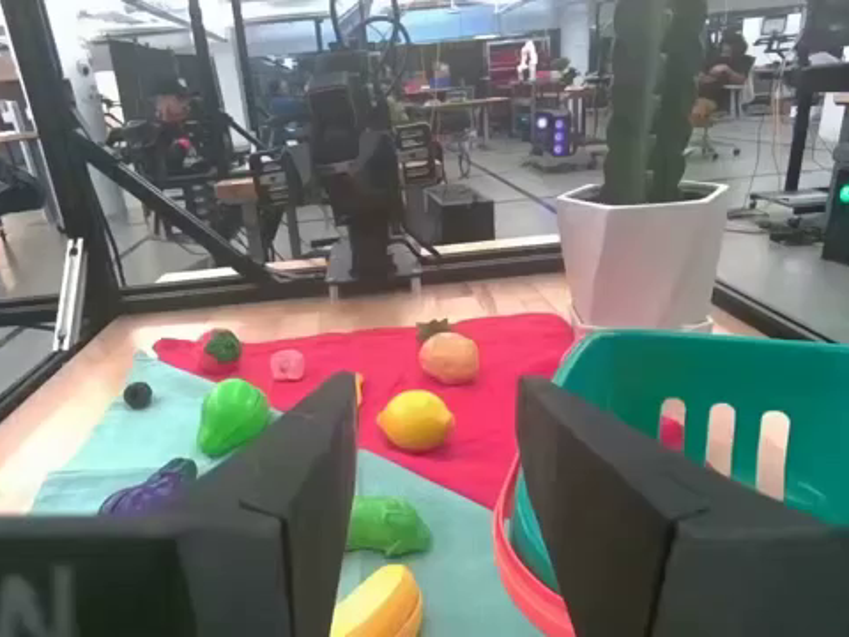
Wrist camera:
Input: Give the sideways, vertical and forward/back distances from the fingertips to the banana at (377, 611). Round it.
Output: left 2 cm, down 16 cm, forward 10 cm
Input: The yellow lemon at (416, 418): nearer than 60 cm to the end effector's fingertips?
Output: yep
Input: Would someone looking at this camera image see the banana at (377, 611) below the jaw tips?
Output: yep
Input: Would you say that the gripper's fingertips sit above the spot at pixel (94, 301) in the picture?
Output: nope
